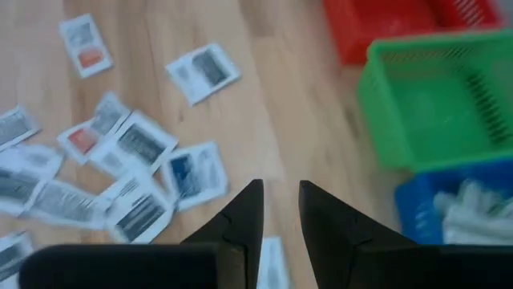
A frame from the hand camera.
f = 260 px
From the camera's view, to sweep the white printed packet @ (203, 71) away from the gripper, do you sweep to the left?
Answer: Yes.
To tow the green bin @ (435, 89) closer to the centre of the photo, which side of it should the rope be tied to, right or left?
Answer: Left.
